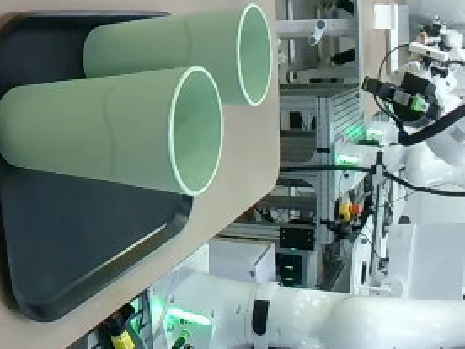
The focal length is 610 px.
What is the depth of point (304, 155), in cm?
260.0
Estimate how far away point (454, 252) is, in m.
2.366
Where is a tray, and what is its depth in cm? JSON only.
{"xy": [71, 231], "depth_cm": 55.2}
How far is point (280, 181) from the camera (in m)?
2.665
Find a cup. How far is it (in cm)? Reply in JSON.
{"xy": [229, 42], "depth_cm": 47.0}
